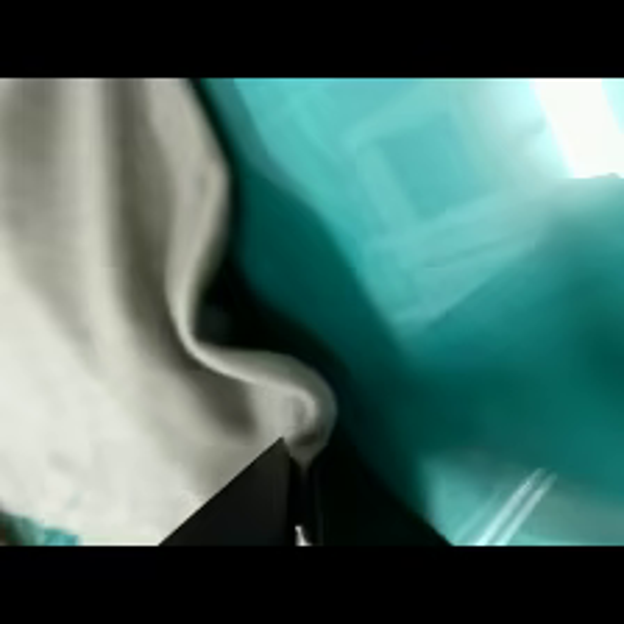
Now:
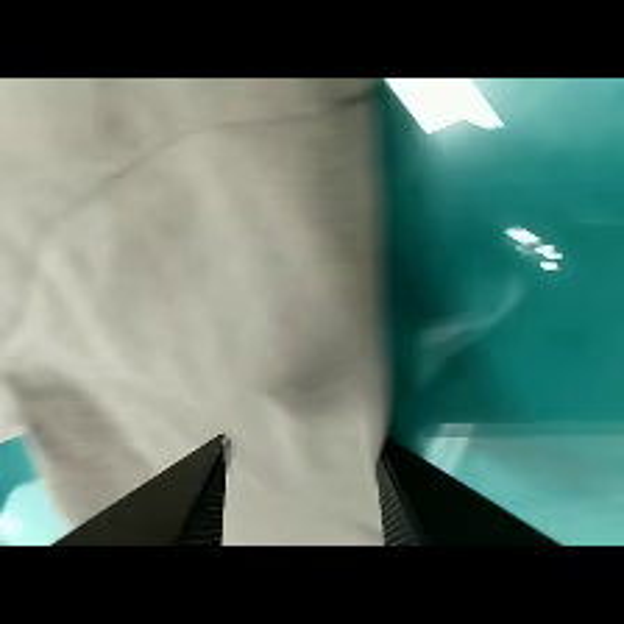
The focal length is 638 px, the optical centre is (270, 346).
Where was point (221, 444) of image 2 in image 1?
on the gripper
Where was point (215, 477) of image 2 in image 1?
on the gripper
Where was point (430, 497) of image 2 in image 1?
on the gripper
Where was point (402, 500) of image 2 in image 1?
on the gripper
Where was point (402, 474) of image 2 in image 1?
on the gripper
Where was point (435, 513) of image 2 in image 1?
on the gripper
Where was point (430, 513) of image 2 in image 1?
on the gripper
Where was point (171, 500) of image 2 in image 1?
on the gripper
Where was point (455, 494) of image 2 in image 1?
on the gripper
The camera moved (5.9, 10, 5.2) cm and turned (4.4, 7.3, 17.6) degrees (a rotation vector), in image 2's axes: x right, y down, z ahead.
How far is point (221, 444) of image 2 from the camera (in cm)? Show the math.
Match in image 1: it moves with the camera, so can't triangulate
Estimated depth ≈ 15.9 cm
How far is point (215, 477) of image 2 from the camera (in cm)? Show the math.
Match in image 1: it moves with the camera, so can't triangulate
Estimated depth ≈ 14.4 cm
